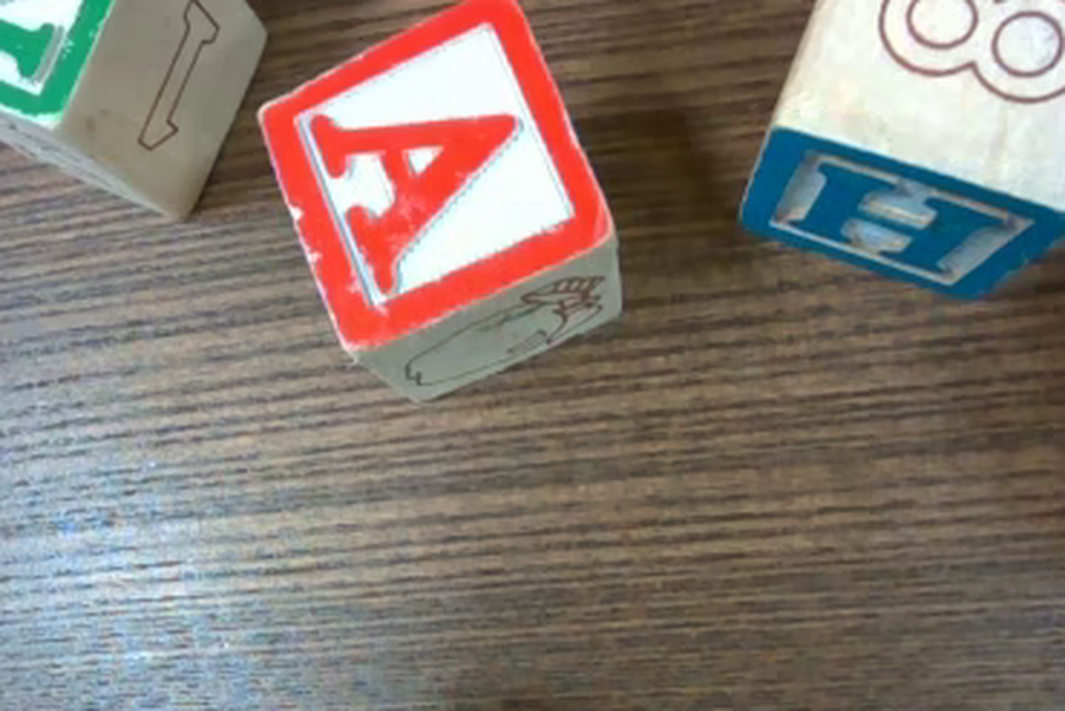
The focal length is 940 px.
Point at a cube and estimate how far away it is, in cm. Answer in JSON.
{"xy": [427, 156], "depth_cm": 9.6}
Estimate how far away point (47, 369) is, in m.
0.14
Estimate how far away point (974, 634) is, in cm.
11.3
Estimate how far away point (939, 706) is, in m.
0.11
